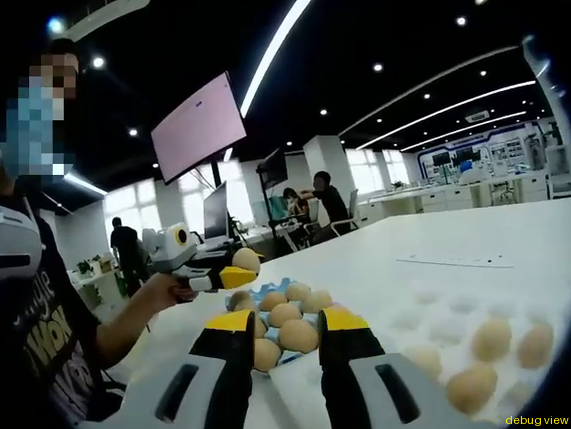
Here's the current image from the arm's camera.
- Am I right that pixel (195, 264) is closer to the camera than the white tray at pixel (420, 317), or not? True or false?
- false
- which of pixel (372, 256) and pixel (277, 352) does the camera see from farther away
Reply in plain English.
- The farther one is pixel (372, 256).
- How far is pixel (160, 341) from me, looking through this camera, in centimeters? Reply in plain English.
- 24cm from the camera.
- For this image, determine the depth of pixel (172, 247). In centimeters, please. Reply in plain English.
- I'd estimate 26cm.
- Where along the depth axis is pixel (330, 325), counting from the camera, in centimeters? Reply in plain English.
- 9cm, roughly.
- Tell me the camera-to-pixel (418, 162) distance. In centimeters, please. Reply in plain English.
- Around 568cm.
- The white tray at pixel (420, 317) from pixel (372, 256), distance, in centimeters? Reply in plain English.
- Around 35cm, point to point.
